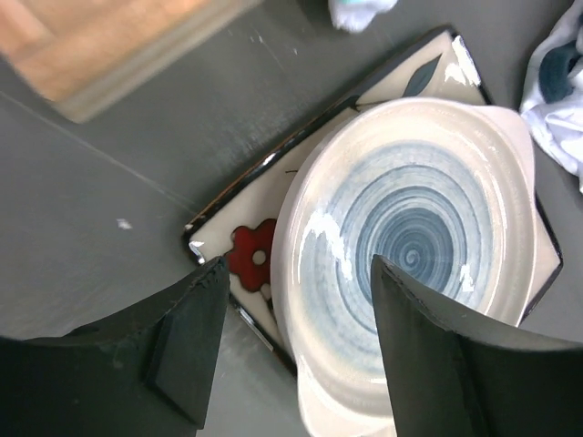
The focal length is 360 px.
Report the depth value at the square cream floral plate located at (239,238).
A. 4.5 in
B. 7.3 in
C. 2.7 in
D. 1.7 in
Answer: B
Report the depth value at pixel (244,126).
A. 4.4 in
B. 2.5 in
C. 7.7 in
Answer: C
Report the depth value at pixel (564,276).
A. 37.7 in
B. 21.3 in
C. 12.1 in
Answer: C
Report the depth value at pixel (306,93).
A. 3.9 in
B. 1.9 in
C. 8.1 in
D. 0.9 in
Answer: C
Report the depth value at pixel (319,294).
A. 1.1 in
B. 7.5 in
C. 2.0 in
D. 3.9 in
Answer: B
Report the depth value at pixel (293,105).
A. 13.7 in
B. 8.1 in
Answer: B
